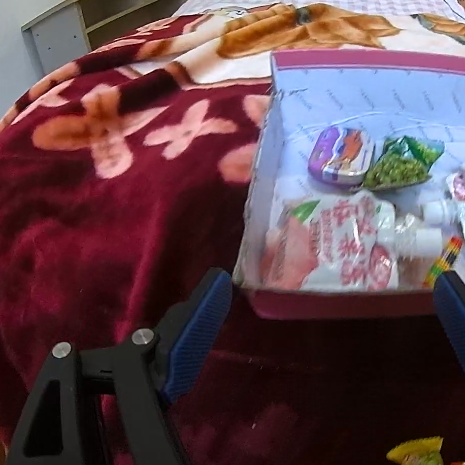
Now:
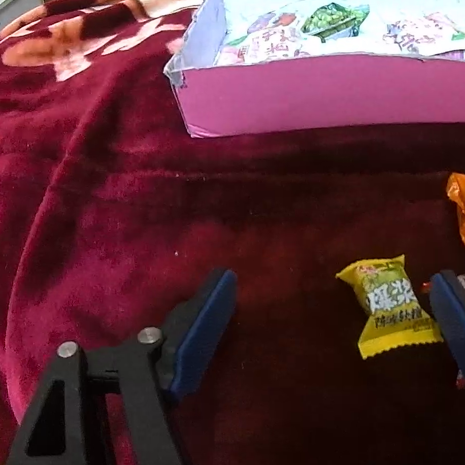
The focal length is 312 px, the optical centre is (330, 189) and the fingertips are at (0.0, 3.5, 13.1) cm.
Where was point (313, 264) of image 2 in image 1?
[369, 442]
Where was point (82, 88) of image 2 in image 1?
[129, 209]
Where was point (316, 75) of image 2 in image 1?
[392, 309]
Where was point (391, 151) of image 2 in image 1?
[450, 345]
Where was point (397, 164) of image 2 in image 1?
[453, 359]
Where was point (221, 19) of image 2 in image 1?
[279, 135]
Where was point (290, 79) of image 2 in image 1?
[366, 308]
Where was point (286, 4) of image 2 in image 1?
[351, 118]
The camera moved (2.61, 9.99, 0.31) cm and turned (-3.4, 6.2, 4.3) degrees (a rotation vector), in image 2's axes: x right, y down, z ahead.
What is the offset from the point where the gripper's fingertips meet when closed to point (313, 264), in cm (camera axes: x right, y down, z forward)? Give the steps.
In image 1: (369, 442)
Lens distortion: too large to triangulate
Depth ~ 13.7 cm
Right of the camera = (x - centre x) * depth / focal length = (313 - 330) * 13.7 / 312 = -0.7 cm
Down from the camera = (y - centre y) * depth / focal length = (264 - 189) * 13.7 / 312 = 3.3 cm
From the fingertips = (right, down, depth) - fingertips = (-0.7, 3.3, 13.7) - (0.0, 3.5, 13.1) = (-0.7, -0.2, 0.6) cm
Between the fingers? maybe
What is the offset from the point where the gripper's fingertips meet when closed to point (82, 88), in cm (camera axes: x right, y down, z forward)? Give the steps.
In image 1: (129, 209)
Lens distortion: too large to triangulate
Depth ~ 18.6 cm
Right of the camera ~ -20.4 cm
Down from the camera ~ -8.3 cm
From the fingertips = (right, down, depth) - fingertips = (-20.4, -8.3, 18.6) - (0.0, 3.5, 13.1) = (-20.4, -11.8, 5.5) cm
Between the fingers? no
